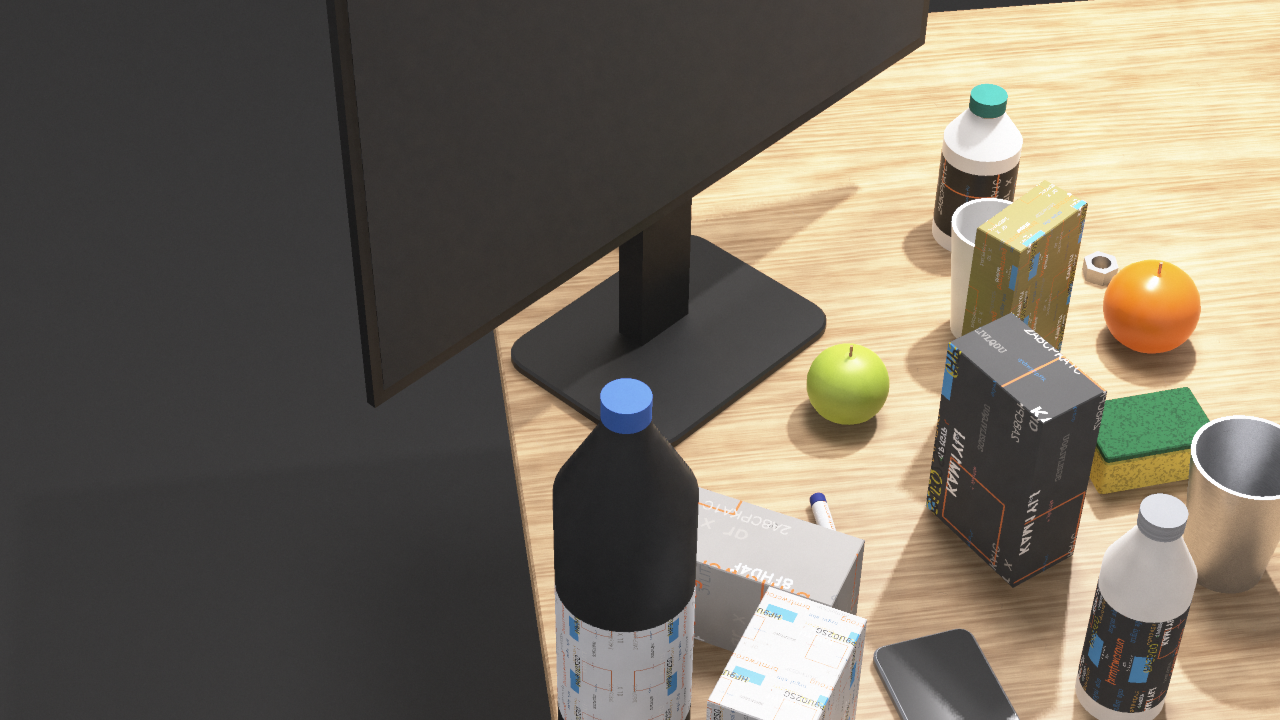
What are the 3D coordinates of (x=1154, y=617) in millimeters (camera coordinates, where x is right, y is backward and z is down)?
(329, -1403, 165)

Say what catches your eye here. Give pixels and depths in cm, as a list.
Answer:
- nut (1099, 268): 181.3 cm
- box (1013, 448): 149.9 cm

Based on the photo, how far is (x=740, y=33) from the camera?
5.292 ft

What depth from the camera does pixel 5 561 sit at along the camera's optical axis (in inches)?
100.22

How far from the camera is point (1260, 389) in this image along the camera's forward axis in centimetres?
172.6

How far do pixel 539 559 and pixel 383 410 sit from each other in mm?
1182

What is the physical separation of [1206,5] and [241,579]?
4.066 ft

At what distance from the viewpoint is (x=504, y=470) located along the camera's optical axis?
2.663 metres

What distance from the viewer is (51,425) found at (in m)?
2.713

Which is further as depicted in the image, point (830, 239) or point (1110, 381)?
point (830, 239)

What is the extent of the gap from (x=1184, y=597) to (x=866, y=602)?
0.807 feet

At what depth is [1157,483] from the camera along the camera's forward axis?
5.393ft

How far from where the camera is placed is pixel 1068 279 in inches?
65.66

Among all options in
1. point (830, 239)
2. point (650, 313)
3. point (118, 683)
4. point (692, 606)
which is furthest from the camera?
point (118, 683)

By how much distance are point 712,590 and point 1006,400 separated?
0.778 feet

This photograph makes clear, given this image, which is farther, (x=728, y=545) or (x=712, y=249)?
(x=712, y=249)

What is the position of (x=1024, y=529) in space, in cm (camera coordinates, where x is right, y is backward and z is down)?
(26.8, -152.8, 11.8)

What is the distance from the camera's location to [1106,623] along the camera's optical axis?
142.7 cm
